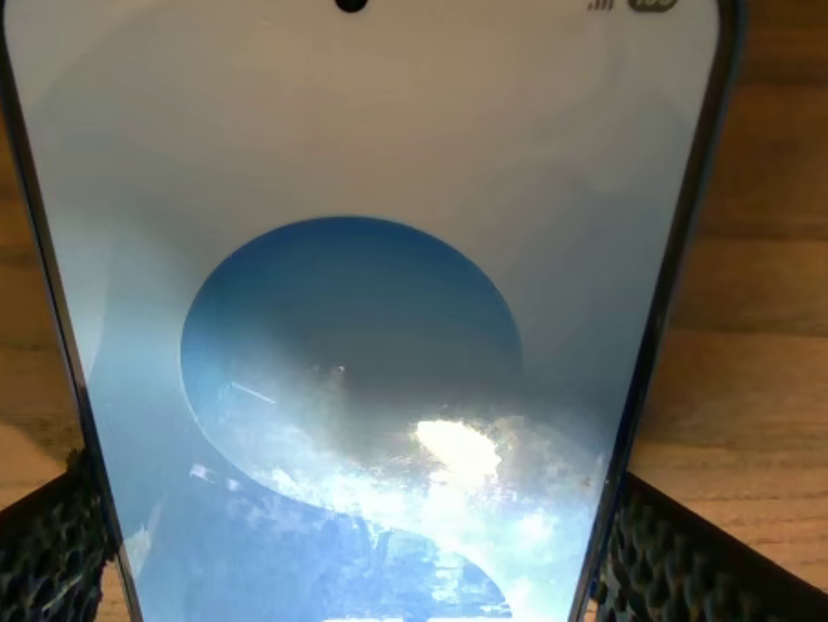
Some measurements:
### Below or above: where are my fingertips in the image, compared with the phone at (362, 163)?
below

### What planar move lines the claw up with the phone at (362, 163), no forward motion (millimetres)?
2 to the right and 56 up

